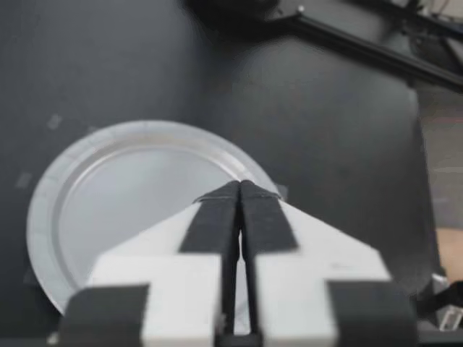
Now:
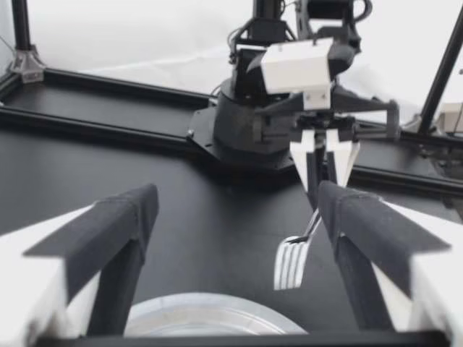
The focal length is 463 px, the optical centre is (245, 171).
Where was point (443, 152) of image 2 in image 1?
[422, 32]
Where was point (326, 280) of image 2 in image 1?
[288, 132]
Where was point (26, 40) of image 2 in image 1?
out of view
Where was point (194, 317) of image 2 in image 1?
[172, 143]
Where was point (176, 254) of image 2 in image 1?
[160, 85]
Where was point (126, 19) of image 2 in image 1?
out of view
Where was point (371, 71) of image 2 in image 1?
out of view
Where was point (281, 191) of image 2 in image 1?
[264, 42]
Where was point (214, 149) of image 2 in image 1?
out of view
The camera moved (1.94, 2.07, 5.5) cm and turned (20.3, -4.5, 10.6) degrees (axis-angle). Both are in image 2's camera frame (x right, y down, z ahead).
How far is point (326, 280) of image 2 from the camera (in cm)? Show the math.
Match in image 1: (288, 132)
Lens distortion: small
With the camera's turn undone = (288, 132) rotated by (-20.3, 4.5, -10.6) degrees = (335, 288)
Disparity in x = 335 - 326 = 9 px, too small to triangulate
Estimated depth: about 51.7 cm
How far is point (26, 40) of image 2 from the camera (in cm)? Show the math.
Match in image 1: out of view, so can't triangulate
Estimated depth: about 80.3 cm
